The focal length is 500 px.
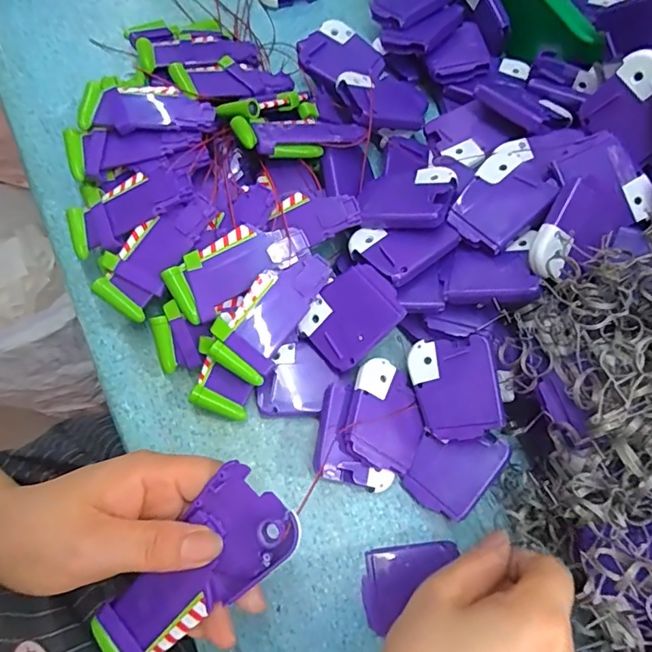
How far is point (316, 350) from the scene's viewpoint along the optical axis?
1.073ft

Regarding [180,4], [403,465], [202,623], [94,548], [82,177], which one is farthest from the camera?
[180,4]

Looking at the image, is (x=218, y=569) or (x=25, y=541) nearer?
(x=25, y=541)

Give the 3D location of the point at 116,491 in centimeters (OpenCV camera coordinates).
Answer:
(-9.9, 7.8, 23.6)

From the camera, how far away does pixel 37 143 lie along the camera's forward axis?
391 millimetres

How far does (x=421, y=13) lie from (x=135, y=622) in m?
0.449

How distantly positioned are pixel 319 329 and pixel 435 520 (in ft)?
0.460

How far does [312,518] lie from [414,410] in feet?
0.304

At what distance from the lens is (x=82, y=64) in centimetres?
42.0

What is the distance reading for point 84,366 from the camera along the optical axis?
728 mm

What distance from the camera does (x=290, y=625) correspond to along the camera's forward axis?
291 mm

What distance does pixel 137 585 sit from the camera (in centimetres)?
25.8

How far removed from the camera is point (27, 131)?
1.287 ft

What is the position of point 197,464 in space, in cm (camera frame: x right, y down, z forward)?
(-6.6, 7.1, 25.5)

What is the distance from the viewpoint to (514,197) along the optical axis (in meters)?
0.312

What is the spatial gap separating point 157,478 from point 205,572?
2.05 inches

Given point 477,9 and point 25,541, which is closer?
point 25,541

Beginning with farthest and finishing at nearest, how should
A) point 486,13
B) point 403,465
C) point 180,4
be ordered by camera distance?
point 180,4 > point 486,13 > point 403,465

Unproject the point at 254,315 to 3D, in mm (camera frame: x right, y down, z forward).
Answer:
(-44, -7, 309)

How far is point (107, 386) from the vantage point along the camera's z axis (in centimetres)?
33.1

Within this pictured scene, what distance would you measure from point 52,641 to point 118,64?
0.422 meters

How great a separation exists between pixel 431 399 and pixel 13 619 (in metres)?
0.258

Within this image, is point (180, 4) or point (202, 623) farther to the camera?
point (180, 4)
